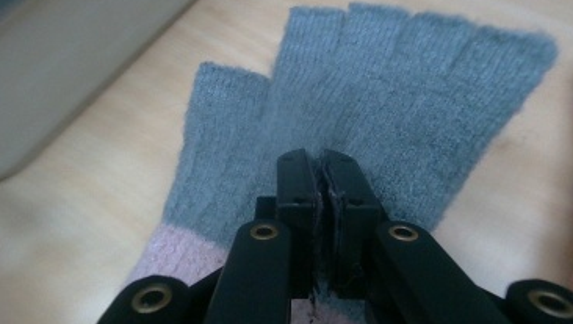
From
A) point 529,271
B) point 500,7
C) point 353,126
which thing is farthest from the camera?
point 500,7

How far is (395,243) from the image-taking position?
70mm

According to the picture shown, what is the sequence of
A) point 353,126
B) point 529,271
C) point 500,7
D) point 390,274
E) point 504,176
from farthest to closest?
1. point 500,7
2. point 504,176
3. point 529,271
4. point 353,126
5. point 390,274

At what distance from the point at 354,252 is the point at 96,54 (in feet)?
0.638

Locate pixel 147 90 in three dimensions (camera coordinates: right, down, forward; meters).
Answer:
(-0.089, -0.046, 0.216)

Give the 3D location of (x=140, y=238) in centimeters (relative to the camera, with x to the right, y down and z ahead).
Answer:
(-7.6, 4.0, 17.3)

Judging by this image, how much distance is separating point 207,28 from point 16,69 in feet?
0.383

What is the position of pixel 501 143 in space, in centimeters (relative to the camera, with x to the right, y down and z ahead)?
(11.7, -1.0, 18.6)

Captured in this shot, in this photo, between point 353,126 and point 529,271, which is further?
point 529,271

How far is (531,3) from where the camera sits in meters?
0.230

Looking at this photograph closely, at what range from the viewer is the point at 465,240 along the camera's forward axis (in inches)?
6.48

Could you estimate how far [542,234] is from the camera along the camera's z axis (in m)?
0.164

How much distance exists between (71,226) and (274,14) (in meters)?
0.185

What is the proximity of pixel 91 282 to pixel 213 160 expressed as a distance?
11.1 centimetres

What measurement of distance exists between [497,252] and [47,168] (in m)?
0.245

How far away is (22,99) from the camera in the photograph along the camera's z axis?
17.3cm

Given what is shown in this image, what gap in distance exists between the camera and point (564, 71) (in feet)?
0.671

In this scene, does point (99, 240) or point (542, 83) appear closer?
point (99, 240)

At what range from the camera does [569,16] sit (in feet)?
0.732

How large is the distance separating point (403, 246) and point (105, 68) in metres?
0.210

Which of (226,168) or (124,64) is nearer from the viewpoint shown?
(226,168)

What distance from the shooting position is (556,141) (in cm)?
18.4

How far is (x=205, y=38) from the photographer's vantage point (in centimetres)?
23.3
